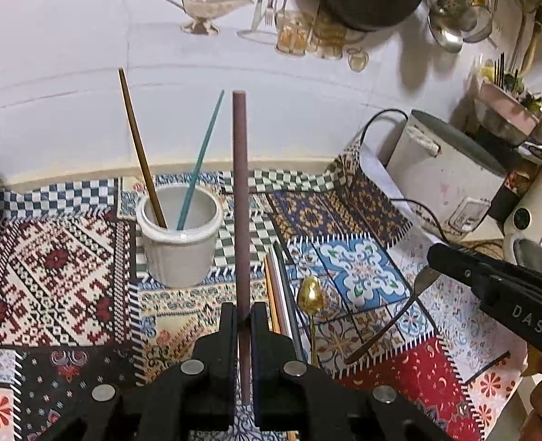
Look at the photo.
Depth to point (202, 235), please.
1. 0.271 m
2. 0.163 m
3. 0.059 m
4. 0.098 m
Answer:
1
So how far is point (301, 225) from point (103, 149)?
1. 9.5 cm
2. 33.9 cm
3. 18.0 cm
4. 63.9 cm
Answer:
2
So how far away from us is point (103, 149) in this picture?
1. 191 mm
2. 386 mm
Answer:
2
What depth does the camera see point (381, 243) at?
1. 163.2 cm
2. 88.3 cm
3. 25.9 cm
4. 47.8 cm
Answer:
4
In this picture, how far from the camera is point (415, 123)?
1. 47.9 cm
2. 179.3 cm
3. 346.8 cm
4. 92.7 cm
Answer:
1
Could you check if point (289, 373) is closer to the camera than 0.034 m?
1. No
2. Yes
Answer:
1
